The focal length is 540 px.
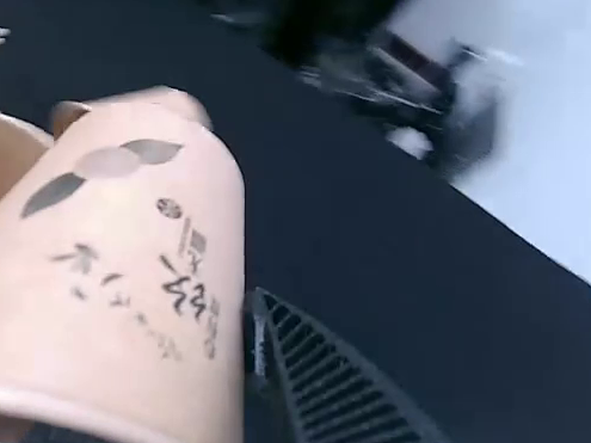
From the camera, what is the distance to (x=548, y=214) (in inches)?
33.83

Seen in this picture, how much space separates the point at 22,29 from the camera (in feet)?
1.343

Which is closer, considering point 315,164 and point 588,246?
point 315,164

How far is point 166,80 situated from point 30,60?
10.3cm

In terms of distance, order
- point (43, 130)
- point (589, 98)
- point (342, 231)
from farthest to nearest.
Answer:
1. point (589, 98)
2. point (342, 231)
3. point (43, 130)

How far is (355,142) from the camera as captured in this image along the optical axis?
51.5 cm

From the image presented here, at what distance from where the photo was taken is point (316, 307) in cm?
42.6

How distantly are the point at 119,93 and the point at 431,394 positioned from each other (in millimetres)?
344

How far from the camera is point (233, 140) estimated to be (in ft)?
1.492

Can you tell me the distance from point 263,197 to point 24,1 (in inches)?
9.62

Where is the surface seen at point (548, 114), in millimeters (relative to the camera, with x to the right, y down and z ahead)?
(463, -197, 1010)

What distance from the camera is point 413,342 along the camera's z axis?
0.453 meters

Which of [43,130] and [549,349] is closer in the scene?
[43,130]

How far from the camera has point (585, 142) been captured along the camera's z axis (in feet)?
2.904

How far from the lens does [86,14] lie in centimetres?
44.0

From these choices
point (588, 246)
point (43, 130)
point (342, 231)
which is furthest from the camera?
point (588, 246)

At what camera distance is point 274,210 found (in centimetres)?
44.4

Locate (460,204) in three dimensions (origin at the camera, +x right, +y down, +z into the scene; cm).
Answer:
(16.3, -1.7, 54.4)

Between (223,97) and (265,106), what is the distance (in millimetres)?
39

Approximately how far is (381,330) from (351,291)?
38mm

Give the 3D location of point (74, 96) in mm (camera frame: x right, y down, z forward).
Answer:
(-168, -96, 407)

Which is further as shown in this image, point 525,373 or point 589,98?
point 589,98

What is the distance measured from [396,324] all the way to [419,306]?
31 millimetres
